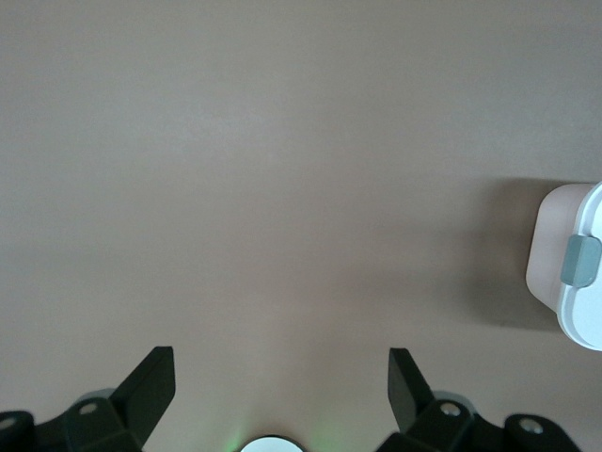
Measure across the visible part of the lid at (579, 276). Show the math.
Actual size ≈ 18.5 cm
Endpoints: (579, 206), (579, 344)
Apparent size = 344 - 206 = 138 px
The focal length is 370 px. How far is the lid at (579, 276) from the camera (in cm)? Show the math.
Distance = focal length · actual size / apparent size = 370 · 18.5 / 138 = 49.6 cm
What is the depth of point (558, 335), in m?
0.637
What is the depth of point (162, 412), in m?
0.138
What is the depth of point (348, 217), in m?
0.617
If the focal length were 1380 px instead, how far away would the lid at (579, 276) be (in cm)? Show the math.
Distance = focal length · actual size / apparent size = 1380 · 18.5 / 138 = 185.0 cm
